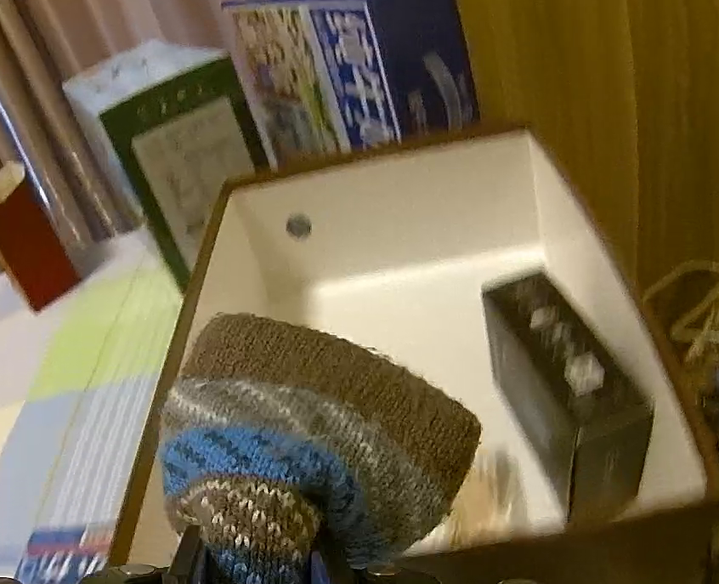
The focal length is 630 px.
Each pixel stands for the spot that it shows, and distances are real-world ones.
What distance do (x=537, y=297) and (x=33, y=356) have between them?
0.483 m

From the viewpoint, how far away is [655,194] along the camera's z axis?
0.775 m

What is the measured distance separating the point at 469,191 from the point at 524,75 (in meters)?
0.266

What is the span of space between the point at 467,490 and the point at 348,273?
0.251 meters

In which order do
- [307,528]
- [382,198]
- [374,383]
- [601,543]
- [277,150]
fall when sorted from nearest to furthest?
[307,528]
[374,383]
[601,543]
[382,198]
[277,150]

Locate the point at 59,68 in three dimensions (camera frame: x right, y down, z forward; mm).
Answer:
(-687, -561, 1340)

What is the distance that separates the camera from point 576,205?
37.4 cm

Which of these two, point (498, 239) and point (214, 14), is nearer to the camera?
point (498, 239)

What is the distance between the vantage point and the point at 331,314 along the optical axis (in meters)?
0.512

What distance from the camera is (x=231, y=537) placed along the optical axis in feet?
0.359

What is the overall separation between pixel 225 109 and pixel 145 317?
0.211 metres

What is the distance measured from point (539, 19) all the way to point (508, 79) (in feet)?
0.263

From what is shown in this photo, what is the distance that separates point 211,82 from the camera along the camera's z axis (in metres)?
0.511

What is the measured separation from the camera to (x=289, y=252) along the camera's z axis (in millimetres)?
524

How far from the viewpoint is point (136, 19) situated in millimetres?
1284

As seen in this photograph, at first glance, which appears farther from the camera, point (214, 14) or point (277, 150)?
point (214, 14)

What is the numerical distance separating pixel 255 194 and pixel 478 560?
354 mm

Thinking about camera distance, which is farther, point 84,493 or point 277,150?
point 277,150

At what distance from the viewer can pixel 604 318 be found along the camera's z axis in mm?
353

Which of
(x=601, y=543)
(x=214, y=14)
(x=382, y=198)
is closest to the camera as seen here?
(x=601, y=543)

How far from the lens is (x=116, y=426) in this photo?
0.465 metres

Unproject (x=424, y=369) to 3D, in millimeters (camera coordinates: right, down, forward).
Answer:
(46, 53, 441)

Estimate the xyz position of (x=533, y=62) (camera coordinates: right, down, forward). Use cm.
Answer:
(20.0, -26.0, 66.8)
